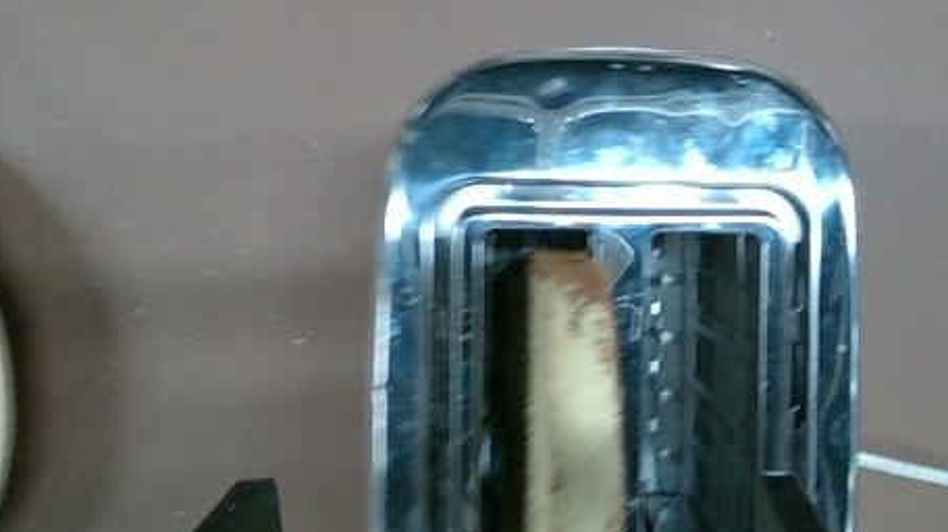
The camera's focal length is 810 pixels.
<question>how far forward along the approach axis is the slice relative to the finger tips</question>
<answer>around 0.045 m</answer>
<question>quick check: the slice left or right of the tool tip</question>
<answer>right</answer>
